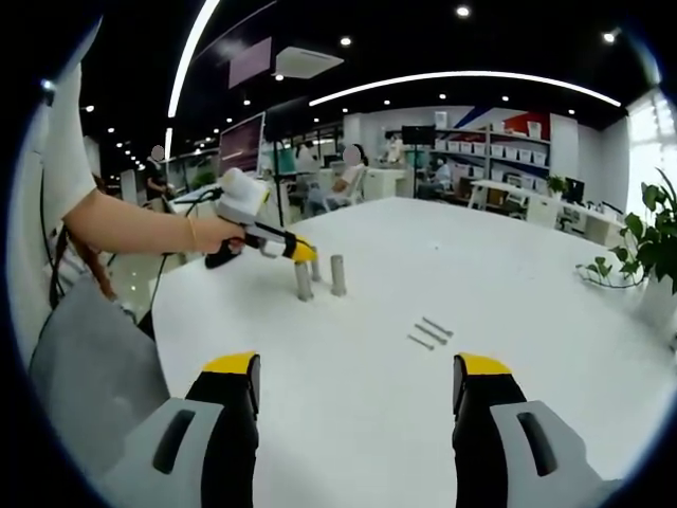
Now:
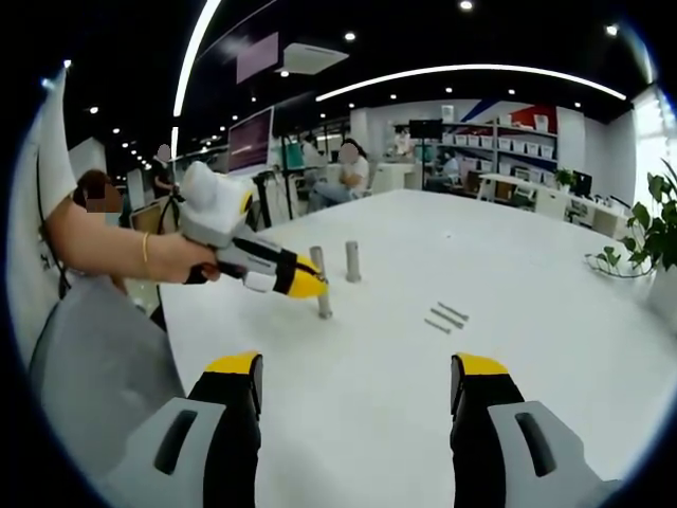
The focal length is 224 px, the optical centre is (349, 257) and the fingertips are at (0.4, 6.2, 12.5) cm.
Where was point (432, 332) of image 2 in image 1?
[416, 348]
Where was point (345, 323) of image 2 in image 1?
[331, 334]
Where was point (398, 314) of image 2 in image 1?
[382, 329]
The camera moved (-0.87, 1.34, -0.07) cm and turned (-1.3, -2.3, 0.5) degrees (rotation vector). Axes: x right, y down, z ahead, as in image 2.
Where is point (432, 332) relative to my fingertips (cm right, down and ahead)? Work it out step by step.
Match in image 1: (416, 348)
Lens distortion: too large to triangulate
Depth by eye ≈ 25.0 cm
Right of the camera ≈ 10.2 cm
Down from the camera ≈ 9.2 cm
From the fingertips = (right, down, depth) - fingertips = (10.2, 9.2, 25.0) - (0.4, 6.2, 12.5) = (9.8, 3.0, 12.5) cm
Between the fingers? no
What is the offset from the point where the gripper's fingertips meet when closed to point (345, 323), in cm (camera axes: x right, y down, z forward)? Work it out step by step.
Match in image 1: (331, 334)
Lens distortion: small
Corrected for the turn = (331, 334) rotated by (1.3, 2.3, -0.5) degrees = (341, 328)
Disparity in y = 328 - 323 = 5 px, too small to triangulate
Depth by eye ≈ 28.1 cm
Right of the camera ≈ -0.5 cm
Down from the camera ≈ 8.5 cm
From the fingertips = (right, down, depth) - fingertips = (-0.5, 8.5, 28.1) - (0.4, 6.2, 12.5) = (-0.9, 2.3, 15.6) cm
Between the fingers? no
